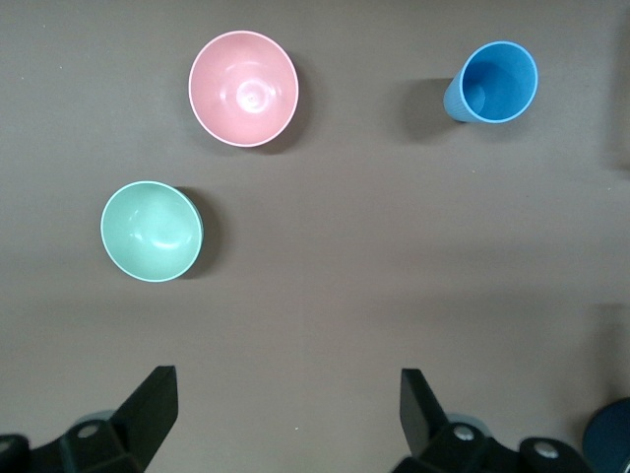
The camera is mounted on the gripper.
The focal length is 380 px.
Checking: how far is the point at column 221, row 446 from the point at column 598, row 154, in m? Round it. -> 0.71m
Checking: how far is the point at column 598, row 258 from the point at column 361, row 236, in m? Round it. -> 0.34m
Checking: how far is the point at column 380, row 203 from the point at column 302, row 299, in m? Round it. -> 0.18m
The point at column 598, row 154: less than 0.9m from camera? -> Yes
How far does the camera sit from the point at column 598, row 258, in m? Round it. -> 0.54m
